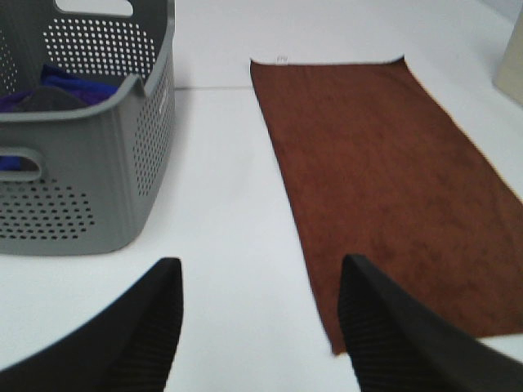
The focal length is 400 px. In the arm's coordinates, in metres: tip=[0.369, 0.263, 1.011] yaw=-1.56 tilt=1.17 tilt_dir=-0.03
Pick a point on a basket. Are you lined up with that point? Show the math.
Basket: at (99, 157)
Where the gripper would land if lowered vertically: below the image
Error right in the image: about -0.124 m
Error up in the image: about 0.206 m
Image right, in the arm's axes = (cos(yaw), sin(yaw)) = (cos(-1.56), sin(-1.56)) = (0.011, -1.000)
Image up, in the arm's axes = (-sin(yaw), cos(yaw)) = (1.000, 0.011)
Move = error right * image right + error up * image up = -0.124 * (0.011, -1.000) + 0.206 * (1.000, 0.011) = (0.205, 0.126) m
New position = tip + move = (0.369, 0.263) + (0.205, 0.126) = (0.574, 0.389) m
Length of the move = sqrt(0.205^2 + 0.126^2) = 0.241 m
Lined up (within 0.02 m)? 0.241 >= 0.02, so no
